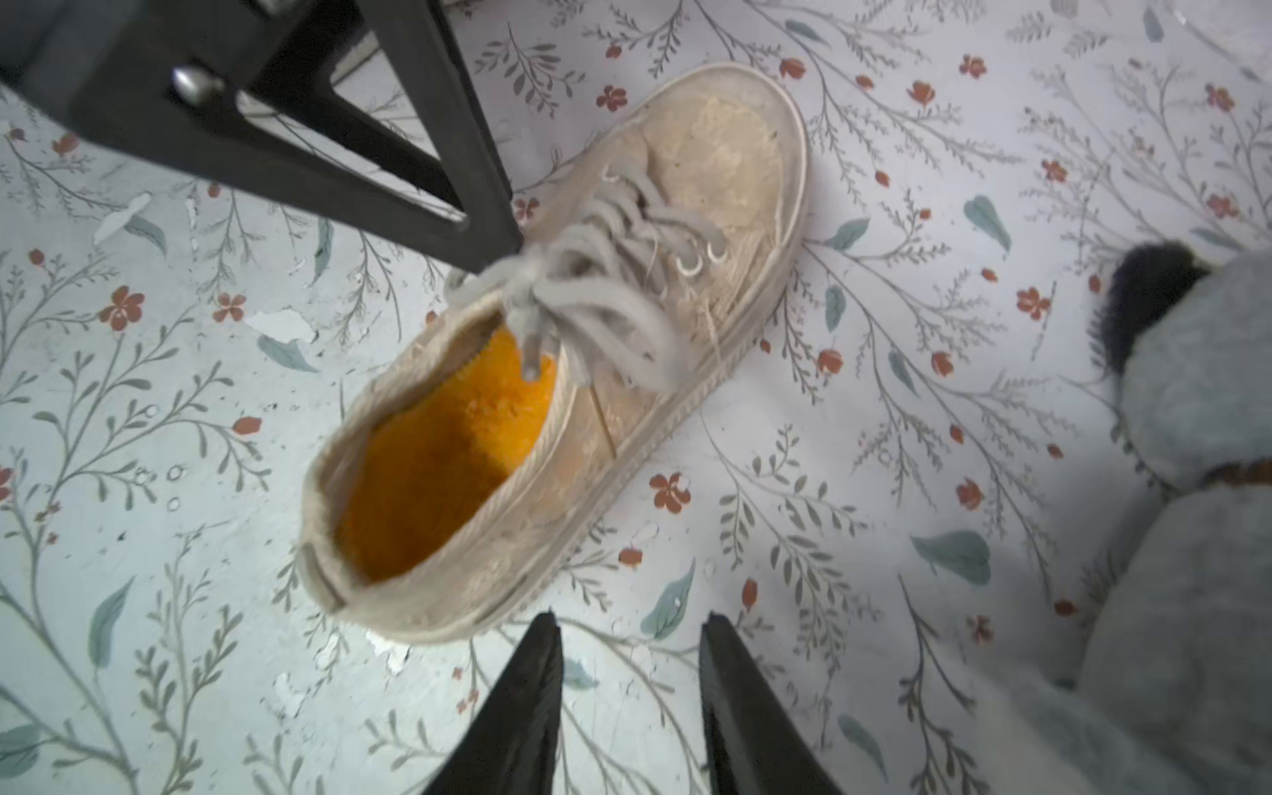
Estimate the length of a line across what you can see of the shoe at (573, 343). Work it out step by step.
Real span ≈ 22.4 cm
Endpoints: (336, 617), (788, 97)
Span in pixels = √((788 − 336)² + (617 − 97)²) = 689 px
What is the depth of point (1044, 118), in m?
0.253
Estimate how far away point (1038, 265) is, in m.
0.226
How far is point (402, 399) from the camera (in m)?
0.123
